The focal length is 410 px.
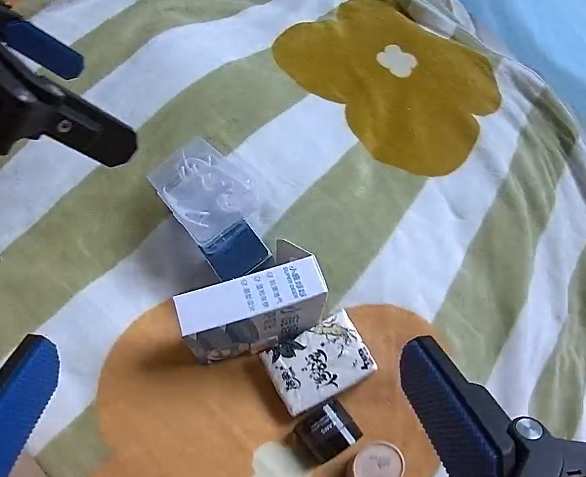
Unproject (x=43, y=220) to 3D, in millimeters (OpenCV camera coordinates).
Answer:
(-190, -13, 270)

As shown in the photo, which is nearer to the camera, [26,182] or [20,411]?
[20,411]

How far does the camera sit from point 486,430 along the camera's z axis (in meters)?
0.073

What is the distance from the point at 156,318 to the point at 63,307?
0.221 feet

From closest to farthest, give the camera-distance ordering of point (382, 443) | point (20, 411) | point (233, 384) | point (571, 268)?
point (20, 411), point (382, 443), point (233, 384), point (571, 268)

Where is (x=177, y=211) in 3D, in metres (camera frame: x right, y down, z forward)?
(-0.081, -0.019, 0.277)

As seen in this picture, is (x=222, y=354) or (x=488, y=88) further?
(x=488, y=88)

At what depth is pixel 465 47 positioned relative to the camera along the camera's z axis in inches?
17.73

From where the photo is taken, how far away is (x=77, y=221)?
27.7 cm

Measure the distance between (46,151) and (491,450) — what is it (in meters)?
0.346

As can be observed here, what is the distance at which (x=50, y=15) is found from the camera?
1.028 ft

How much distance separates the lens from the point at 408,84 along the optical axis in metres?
0.407

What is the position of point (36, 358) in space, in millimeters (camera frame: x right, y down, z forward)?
(-65, 32, 86)

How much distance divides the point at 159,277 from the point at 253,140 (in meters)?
0.134

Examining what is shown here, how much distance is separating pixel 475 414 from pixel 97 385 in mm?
228

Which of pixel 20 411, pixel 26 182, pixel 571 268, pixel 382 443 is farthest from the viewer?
pixel 571 268

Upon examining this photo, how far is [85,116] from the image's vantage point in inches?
5.20

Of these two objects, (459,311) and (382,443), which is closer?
(382,443)

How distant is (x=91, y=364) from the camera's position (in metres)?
0.233

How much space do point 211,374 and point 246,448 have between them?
5.4 centimetres

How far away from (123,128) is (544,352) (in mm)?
367

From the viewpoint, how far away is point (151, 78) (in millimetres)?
321

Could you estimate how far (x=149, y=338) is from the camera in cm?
25.4
